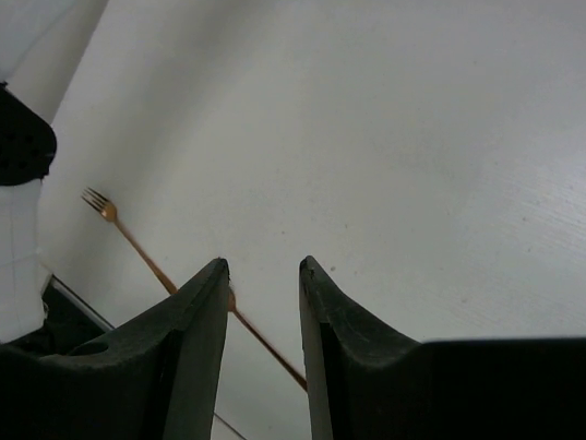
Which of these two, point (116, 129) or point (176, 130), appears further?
point (116, 129)

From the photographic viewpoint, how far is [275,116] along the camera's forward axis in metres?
0.505

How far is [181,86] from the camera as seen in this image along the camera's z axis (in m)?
0.574

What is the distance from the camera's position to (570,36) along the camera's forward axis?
0.393 m

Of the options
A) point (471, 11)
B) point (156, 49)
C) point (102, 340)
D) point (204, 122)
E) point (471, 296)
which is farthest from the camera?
point (156, 49)

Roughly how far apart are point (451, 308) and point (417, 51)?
26.1 centimetres

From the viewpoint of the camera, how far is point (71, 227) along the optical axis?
2.032ft

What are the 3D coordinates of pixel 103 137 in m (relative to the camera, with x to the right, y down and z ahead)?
(-0.280, -0.122, 0.622)

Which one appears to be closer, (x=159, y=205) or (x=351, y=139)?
(x=351, y=139)

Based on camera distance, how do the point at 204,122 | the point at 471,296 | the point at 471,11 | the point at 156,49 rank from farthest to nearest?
the point at 156,49, the point at 204,122, the point at 471,11, the point at 471,296

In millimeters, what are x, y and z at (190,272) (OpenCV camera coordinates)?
(-125, 64, 524)

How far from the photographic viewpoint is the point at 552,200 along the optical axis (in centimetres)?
38.1

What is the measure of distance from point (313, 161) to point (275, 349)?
20.9cm

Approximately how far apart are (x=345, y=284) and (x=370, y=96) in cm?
20.0

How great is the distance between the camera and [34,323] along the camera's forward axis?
462mm

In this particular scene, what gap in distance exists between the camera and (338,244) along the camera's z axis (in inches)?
17.86

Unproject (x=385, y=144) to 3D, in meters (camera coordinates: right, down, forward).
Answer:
(0.095, -0.078, 0.447)

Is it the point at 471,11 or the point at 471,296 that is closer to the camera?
the point at 471,296

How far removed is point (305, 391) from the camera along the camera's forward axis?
44.5cm

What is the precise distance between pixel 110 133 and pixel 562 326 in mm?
591

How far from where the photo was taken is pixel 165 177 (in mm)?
561

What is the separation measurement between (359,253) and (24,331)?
0.368 meters

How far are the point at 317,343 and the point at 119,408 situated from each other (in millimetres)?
43
